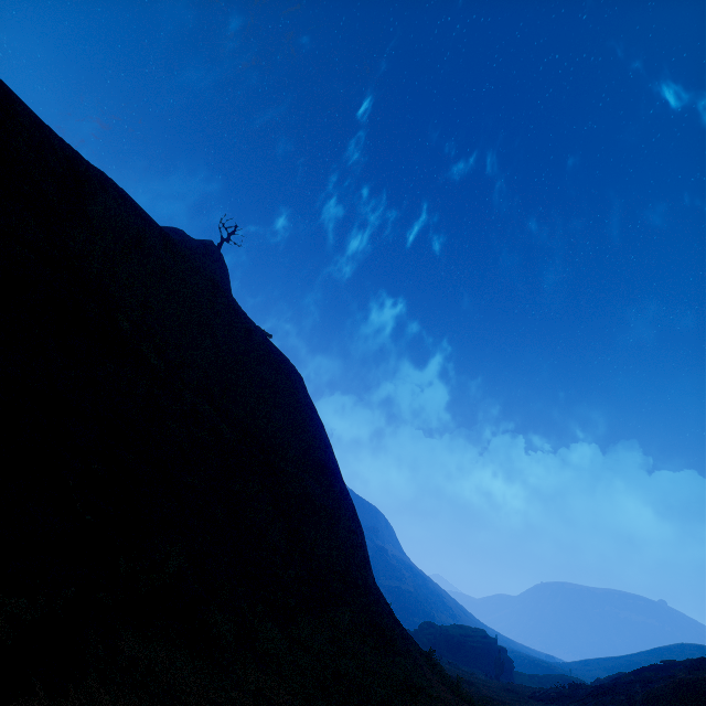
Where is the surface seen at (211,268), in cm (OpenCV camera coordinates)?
(-1004, -598, 2500)

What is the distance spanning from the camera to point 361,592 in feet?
39.8

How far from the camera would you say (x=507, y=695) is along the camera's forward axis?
931 inches

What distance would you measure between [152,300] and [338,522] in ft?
35.2

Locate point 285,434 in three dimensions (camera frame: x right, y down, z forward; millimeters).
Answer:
(-3147, 3761, 16375)

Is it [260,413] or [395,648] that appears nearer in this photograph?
[395,648]

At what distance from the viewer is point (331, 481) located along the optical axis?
16297mm

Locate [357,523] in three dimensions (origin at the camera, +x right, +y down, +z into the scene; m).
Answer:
(0.22, 7.59, 15.72)

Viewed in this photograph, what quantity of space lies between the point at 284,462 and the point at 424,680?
8.13 metres

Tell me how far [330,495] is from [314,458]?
7.52 ft

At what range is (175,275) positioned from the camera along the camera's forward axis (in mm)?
13648

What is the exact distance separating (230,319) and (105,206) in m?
7.89

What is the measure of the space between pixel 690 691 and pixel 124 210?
25.4m

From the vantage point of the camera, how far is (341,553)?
13.0 m

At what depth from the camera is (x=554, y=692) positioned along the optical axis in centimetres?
2397

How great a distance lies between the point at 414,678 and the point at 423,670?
7.47 feet

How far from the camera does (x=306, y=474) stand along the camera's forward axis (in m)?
14.9

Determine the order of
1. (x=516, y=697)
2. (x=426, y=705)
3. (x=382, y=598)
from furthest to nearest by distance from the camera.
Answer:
1. (x=516, y=697)
2. (x=382, y=598)
3. (x=426, y=705)

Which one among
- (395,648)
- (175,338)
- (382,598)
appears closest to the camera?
(395,648)

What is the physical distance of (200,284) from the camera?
15.2 meters

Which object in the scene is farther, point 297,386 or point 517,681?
point 517,681

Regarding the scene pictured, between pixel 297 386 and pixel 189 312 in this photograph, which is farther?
pixel 297 386

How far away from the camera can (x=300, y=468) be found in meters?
15.4
